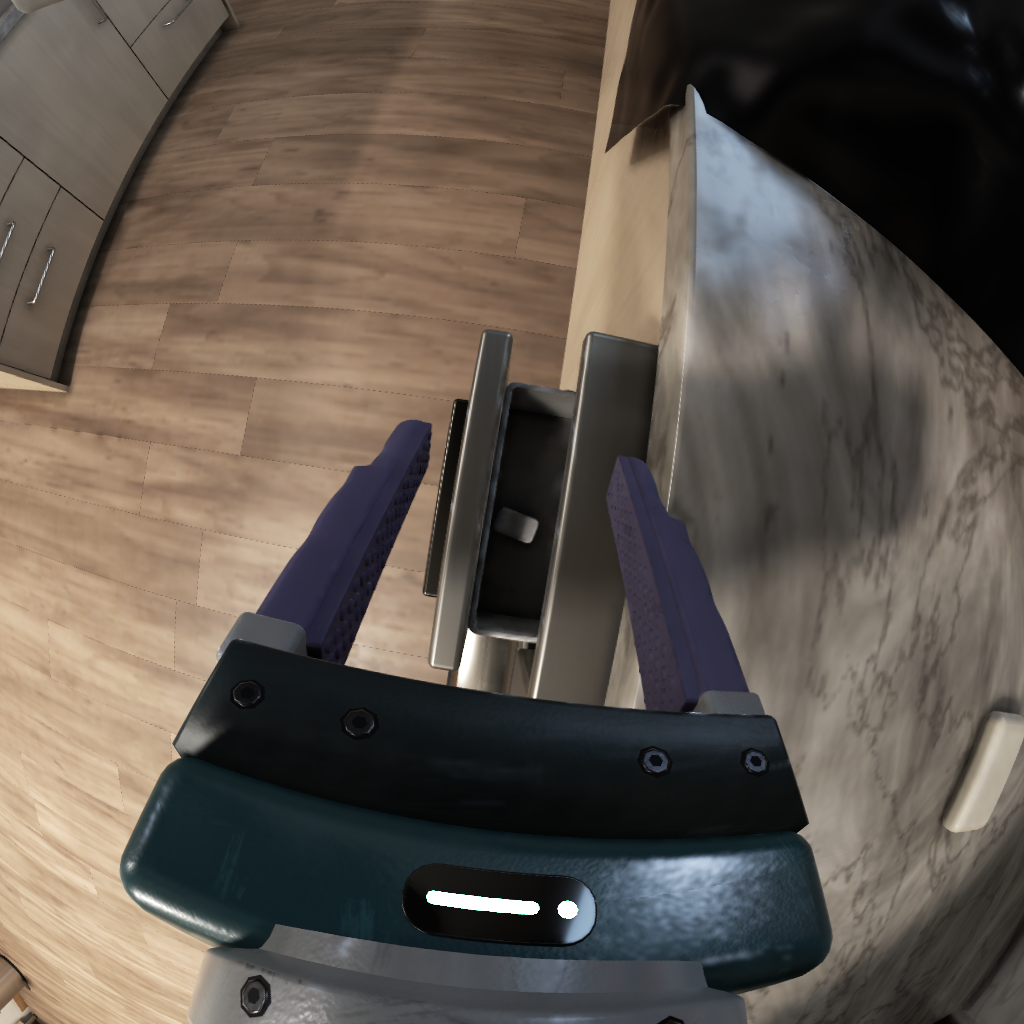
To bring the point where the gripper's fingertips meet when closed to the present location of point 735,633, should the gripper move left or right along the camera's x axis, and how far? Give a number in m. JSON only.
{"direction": "right", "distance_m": 0.092}

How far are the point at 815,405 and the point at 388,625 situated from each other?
1.019 metres

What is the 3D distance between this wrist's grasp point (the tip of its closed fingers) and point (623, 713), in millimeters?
115

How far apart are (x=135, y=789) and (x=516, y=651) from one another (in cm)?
150.2

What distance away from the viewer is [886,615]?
19.8 cm

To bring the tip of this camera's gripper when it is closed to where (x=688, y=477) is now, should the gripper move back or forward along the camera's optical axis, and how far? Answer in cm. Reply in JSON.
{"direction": "forward", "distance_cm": 2.7}

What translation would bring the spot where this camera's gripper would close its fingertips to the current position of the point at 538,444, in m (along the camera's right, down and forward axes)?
(0.015, -0.029, 0.177)

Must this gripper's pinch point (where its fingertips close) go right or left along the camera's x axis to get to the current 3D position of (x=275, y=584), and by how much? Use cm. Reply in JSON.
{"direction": "left", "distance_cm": 4.7}

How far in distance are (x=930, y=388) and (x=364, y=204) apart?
1.301m

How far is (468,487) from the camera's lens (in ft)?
0.849

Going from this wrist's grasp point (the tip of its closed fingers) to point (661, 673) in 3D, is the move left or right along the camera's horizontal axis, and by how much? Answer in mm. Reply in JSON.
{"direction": "right", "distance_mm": 26}

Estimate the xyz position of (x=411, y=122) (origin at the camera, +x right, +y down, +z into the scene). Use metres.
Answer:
(-0.285, -1.103, 1.098)

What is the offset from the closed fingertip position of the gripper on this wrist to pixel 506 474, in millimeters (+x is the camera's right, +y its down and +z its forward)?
(-7, -8, 175)

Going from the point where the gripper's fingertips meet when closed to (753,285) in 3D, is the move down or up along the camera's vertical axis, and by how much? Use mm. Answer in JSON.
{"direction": "up", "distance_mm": 88}

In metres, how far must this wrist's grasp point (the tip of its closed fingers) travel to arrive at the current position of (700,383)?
0.089

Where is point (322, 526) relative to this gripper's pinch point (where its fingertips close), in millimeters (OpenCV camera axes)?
(-44, 20, -64)

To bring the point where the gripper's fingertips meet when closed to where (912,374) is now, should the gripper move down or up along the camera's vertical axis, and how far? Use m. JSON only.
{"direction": "up", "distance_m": 0.056}

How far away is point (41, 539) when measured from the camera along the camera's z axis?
103.3 cm

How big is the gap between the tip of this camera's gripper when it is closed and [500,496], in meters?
0.175

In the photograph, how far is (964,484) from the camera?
0.663 ft
